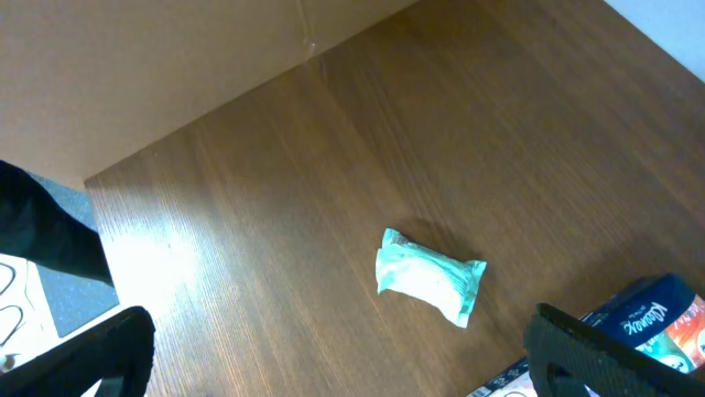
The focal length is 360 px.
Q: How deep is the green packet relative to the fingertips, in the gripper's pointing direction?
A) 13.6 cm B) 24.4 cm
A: B)
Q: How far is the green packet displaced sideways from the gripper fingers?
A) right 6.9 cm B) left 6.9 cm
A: A)
